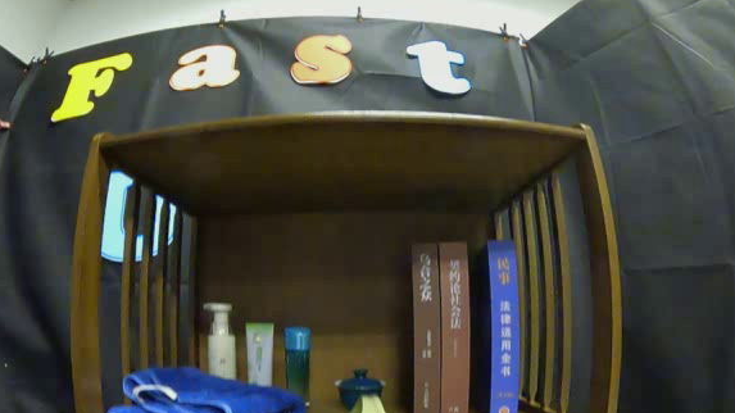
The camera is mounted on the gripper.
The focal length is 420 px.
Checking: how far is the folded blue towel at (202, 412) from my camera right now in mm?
348
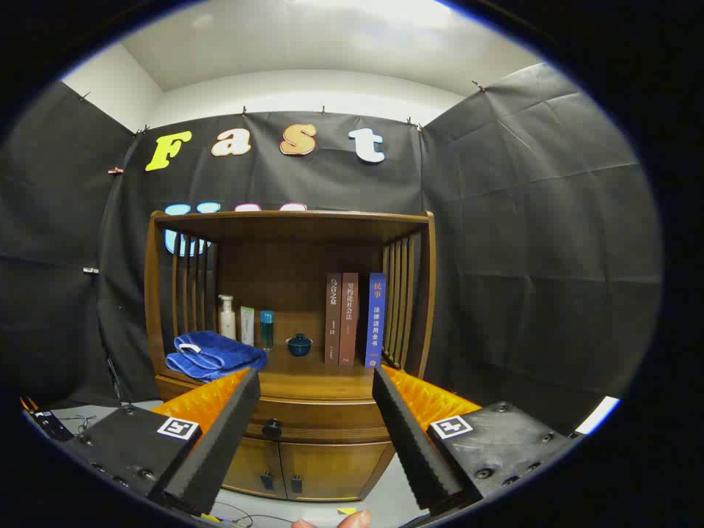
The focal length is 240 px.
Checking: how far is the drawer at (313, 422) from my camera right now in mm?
363
